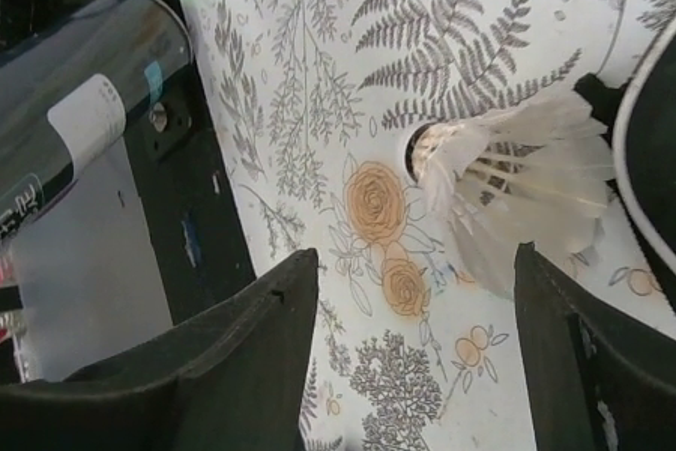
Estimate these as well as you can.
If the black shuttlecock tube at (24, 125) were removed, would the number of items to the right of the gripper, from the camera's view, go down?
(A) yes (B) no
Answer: B
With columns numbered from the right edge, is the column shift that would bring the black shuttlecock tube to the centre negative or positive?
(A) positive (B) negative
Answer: B
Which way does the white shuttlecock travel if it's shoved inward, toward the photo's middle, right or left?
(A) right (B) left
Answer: B
